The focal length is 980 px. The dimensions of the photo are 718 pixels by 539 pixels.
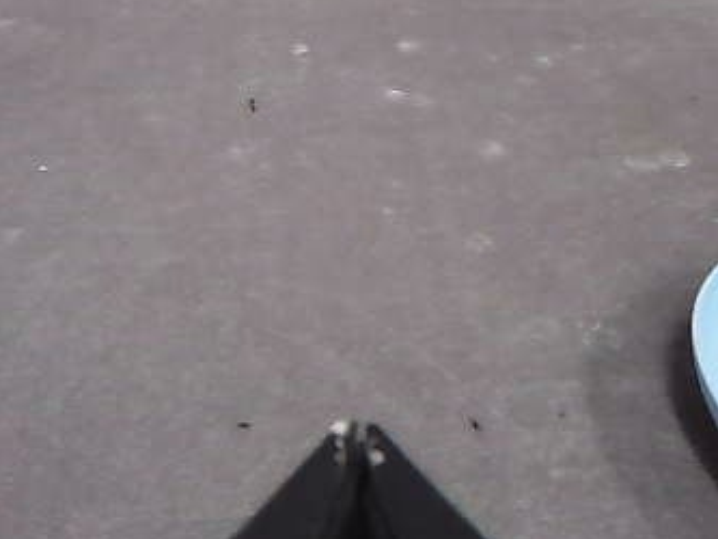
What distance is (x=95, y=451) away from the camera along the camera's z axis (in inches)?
11.68

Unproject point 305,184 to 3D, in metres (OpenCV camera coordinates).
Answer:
(-0.024, -0.039, 0.441)

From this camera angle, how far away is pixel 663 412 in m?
0.317

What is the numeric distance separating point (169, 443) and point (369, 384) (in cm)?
6.8

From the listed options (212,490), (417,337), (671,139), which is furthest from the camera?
(671,139)

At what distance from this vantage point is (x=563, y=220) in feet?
1.371

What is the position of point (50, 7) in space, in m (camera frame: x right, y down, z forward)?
(-0.200, -0.170, 0.634)

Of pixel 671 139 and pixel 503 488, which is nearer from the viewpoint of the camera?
pixel 503 488

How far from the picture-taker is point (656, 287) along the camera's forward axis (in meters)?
0.378

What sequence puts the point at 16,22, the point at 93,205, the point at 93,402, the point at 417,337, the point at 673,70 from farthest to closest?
the point at 16,22 → the point at 673,70 → the point at 93,205 → the point at 417,337 → the point at 93,402

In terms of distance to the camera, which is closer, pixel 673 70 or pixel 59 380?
pixel 59 380

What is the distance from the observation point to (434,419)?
1.023ft

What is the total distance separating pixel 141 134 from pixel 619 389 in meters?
0.270

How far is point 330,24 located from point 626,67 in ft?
0.605

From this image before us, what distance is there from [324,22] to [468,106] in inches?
5.81

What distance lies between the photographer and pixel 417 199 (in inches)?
17.00

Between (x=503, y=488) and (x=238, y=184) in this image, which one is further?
(x=238, y=184)

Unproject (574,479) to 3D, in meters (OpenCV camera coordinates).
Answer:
(0.064, 0.062, 0.291)

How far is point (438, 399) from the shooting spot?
32.0 centimetres

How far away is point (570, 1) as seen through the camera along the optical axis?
2.172ft

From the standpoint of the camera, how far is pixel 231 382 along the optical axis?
1.067 feet

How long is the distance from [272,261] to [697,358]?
0.545 ft

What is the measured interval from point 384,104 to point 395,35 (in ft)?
0.336
